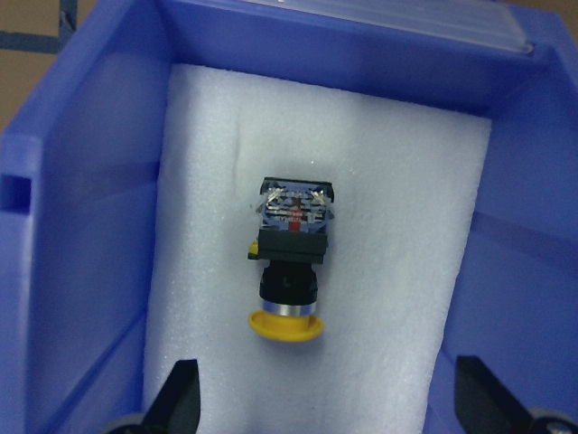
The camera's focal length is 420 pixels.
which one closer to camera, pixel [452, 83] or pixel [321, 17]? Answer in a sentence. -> In the depth comparison of pixel [452, 83] and pixel [321, 17], the closer one is pixel [321, 17].
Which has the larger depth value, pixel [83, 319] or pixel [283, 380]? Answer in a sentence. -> In this photo, of pixel [83, 319] and pixel [283, 380], the more distant one is pixel [283, 380].
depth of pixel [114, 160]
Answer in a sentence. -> From the look of it, pixel [114, 160] is 16.5 centimetres from the camera.
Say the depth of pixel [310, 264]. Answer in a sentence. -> From where the picture was taken, pixel [310, 264] is about 21.1 centimetres away.
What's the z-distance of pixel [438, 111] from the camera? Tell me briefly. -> From the lens, pixel [438, 111] is about 22.2 centimetres away.
